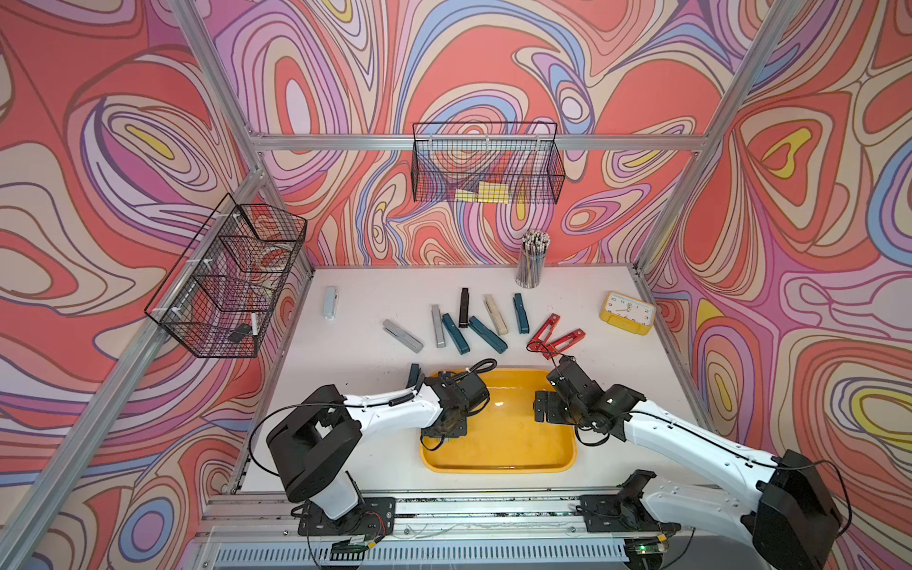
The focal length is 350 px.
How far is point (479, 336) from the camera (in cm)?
104.1
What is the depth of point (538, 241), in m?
1.041
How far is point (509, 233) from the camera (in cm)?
118.0
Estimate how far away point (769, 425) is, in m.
0.751
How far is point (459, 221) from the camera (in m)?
1.143
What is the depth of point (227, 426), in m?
0.823
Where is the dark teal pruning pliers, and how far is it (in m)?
(414, 374), 0.939 m
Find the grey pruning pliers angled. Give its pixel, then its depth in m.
(390, 326), 1.048 m
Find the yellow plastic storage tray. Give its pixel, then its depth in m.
(505, 436), 0.851 m
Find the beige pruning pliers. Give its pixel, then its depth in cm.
(500, 324), 104.4 cm
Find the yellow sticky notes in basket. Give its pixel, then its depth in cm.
(488, 191), 93.4 cm
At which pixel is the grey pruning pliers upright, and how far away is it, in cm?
(435, 312), 107.3 cm
